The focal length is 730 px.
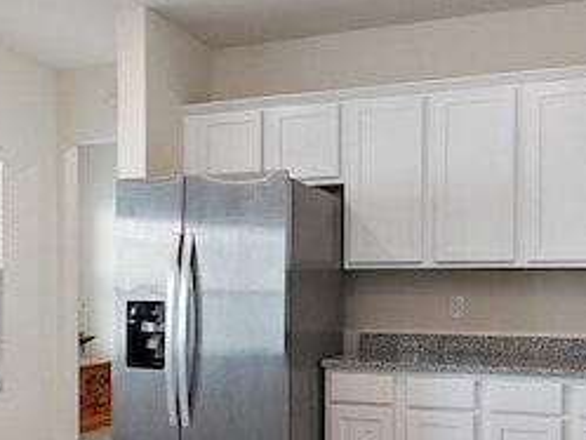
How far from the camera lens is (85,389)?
643 centimetres

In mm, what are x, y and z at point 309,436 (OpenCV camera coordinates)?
(83, 1042, 3421)

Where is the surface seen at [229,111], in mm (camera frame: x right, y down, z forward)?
(-343, -590, 4132)

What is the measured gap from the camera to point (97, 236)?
24.3 feet

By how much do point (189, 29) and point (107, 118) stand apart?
107cm

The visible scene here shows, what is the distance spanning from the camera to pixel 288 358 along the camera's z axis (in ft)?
10.6

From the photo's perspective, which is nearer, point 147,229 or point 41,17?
point 147,229

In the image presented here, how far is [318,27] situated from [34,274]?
243 cm

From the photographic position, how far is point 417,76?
13.5ft

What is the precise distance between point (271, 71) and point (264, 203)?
4.75 ft

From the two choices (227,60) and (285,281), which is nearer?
(285,281)

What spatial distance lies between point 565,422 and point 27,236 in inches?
138

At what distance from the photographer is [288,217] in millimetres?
3269

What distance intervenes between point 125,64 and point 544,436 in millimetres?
2843

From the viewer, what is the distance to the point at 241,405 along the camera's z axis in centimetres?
326

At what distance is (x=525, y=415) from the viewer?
123 inches

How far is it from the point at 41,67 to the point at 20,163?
70cm

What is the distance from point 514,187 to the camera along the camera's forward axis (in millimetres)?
3505

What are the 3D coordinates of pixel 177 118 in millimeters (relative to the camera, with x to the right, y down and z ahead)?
(-643, -562, 4232)

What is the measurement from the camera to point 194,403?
3.35 m

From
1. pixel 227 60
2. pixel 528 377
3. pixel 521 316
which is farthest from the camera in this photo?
pixel 227 60

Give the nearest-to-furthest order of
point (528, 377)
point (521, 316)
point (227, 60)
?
point (528, 377) < point (521, 316) < point (227, 60)
